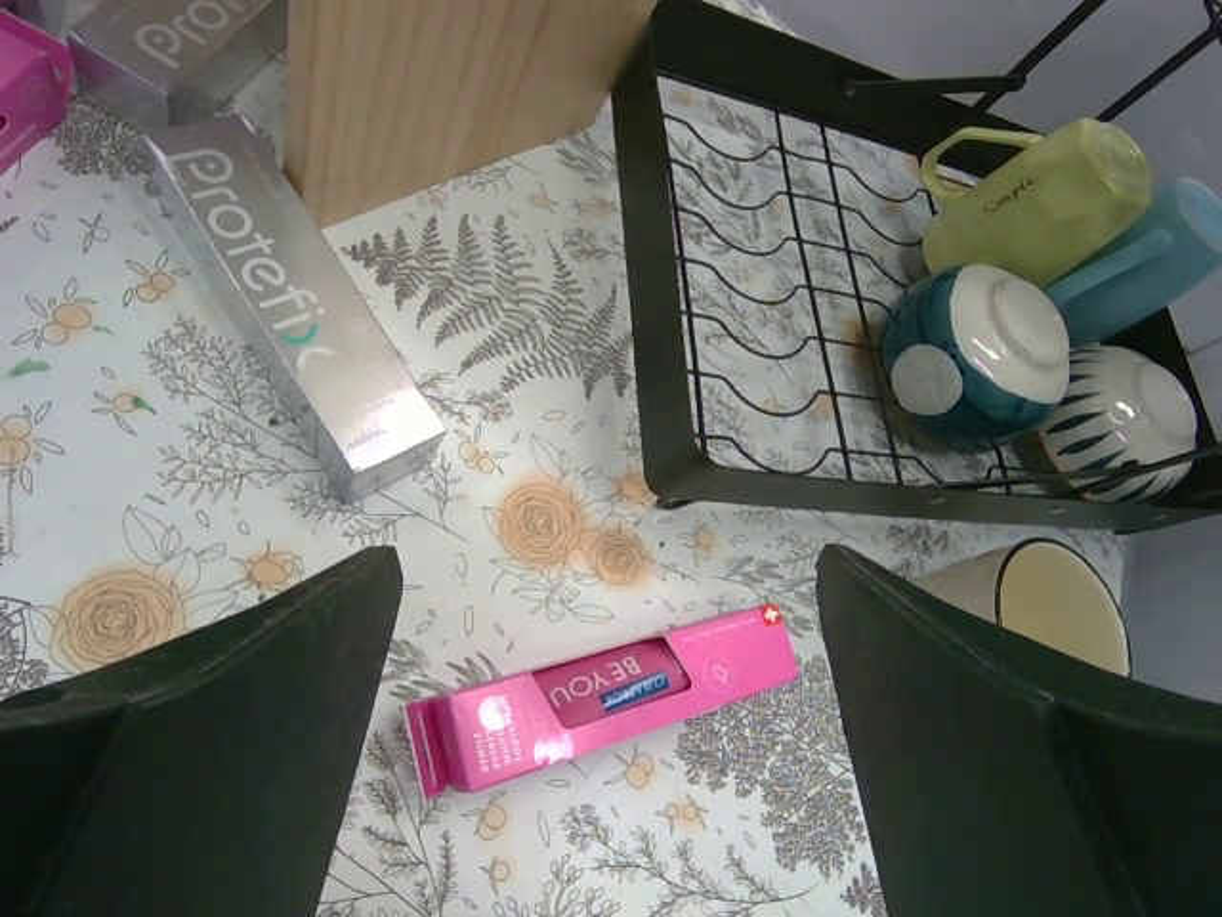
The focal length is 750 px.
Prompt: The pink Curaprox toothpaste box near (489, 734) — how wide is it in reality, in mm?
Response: I'd say 38 mm.

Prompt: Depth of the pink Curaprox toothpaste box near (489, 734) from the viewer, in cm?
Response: It's 28.1 cm away.

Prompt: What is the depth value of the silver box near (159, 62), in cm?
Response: The depth is 31.6 cm.

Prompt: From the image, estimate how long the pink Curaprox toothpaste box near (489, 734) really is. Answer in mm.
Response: Probably 171 mm.

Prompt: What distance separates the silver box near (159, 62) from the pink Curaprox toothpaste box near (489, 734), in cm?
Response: Straight line: 31.2 cm.

